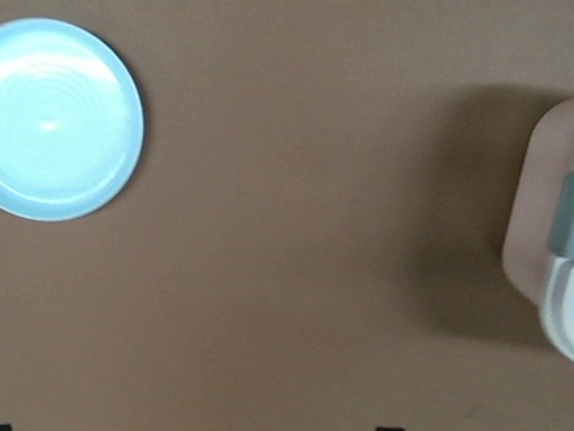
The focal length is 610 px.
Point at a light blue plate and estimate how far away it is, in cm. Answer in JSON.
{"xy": [43, 107], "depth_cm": 57.7}
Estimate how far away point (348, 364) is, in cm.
64.3
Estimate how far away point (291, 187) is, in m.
0.602
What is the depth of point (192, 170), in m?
0.597
